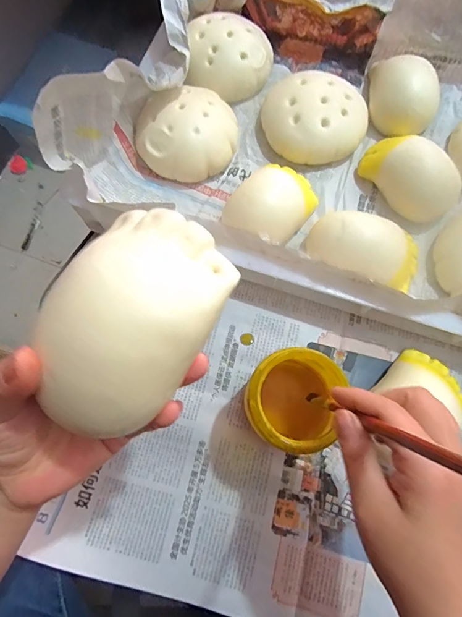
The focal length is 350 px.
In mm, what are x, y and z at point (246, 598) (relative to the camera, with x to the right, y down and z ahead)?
(14, 263, 322)

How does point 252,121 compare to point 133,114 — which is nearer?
point 133,114

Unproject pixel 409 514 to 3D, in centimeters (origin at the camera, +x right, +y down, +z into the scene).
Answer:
(9.3, 10.8, 18.5)

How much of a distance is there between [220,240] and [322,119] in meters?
0.203

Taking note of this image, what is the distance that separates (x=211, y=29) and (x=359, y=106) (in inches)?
8.21

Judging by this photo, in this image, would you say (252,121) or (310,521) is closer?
(310,521)

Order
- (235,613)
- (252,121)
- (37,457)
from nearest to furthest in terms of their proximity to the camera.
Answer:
(37,457)
(235,613)
(252,121)

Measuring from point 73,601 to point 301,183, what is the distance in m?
0.483

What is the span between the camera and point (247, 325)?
15.45 inches

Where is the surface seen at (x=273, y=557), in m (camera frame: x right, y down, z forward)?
(0.039, 0.232, 0.331)

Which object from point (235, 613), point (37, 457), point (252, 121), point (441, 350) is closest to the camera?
point (37, 457)

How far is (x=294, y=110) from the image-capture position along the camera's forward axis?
1.385ft

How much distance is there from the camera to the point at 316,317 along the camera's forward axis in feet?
1.301

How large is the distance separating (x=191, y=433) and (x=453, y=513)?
23.4 cm

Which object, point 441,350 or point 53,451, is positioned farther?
point 441,350

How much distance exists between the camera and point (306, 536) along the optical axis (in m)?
0.335

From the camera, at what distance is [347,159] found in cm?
44.3

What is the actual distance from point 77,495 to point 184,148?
1.250 ft

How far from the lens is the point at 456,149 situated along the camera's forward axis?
17.06 inches

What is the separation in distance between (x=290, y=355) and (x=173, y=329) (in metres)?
0.151

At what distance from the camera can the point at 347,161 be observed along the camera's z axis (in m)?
0.443

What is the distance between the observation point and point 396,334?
0.390 meters

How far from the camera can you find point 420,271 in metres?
0.402
